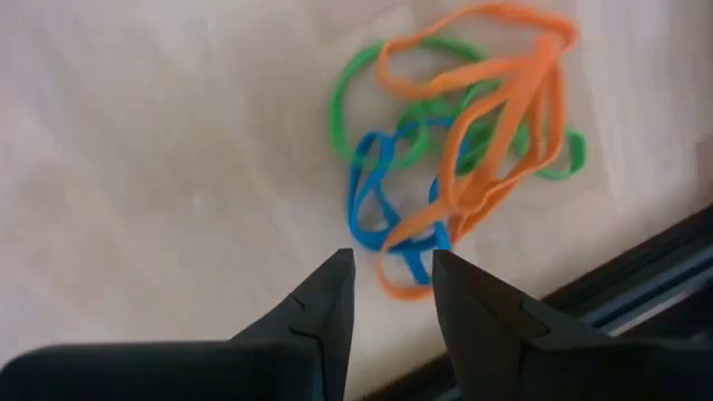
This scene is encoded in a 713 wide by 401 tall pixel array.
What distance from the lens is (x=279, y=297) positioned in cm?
15.5

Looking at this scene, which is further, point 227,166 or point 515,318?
point 227,166

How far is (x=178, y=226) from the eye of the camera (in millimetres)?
137

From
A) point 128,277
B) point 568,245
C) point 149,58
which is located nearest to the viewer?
point 149,58

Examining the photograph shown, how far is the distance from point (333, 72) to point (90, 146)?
87 millimetres

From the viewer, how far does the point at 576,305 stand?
0.17 metres

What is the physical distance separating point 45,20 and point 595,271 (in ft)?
0.81

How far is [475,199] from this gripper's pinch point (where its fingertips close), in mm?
45

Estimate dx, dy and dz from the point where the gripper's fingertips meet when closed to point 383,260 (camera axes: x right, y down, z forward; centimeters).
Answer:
(0.1, 0.7, 5.0)

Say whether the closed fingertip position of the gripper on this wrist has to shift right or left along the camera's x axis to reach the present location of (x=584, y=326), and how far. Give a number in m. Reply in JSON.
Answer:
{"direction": "right", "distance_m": 0.030}

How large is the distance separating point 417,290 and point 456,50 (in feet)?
0.34

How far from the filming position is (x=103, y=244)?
0.13 meters

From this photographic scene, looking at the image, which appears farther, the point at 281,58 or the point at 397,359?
the point at 397,359

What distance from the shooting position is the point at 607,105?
0.15m

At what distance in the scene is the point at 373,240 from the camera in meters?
0.15

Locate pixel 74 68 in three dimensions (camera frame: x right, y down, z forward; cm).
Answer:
(-9.0, -4.3, 11.4)

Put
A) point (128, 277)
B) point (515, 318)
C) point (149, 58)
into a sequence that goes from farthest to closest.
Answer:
point (128, 277) > point (149, 58) > point (515, 318)

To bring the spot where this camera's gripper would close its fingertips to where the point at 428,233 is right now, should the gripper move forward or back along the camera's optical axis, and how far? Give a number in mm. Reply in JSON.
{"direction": "forward", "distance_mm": 37}

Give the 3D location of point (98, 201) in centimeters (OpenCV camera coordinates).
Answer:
(-9.3, -0.1, 12.8)

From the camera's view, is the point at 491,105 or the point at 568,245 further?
the point at 568,245

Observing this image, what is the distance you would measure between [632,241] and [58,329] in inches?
10.39

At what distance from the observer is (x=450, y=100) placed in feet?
0.43

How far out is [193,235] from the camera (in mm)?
139

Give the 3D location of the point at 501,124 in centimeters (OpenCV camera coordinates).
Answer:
(4.9, -2.7, 12.2)

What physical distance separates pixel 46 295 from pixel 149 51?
101 millimetres

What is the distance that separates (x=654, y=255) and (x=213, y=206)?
0.683 feet

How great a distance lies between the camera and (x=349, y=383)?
0.588 ft
